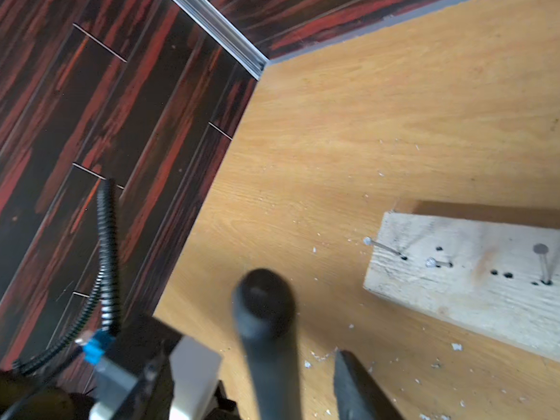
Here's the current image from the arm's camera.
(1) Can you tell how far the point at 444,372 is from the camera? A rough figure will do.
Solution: It's 30 centimetres away.
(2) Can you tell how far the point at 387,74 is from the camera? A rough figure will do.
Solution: It's 48 centimetres away.
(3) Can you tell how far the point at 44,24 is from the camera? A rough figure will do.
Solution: It's 54 centimetres away.
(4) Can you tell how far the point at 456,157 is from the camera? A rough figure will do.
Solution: It's 37 centimetres away.
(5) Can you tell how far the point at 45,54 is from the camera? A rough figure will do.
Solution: It's 55 centimetres away.
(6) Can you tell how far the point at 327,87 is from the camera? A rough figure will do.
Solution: It's 57 centimetres away.
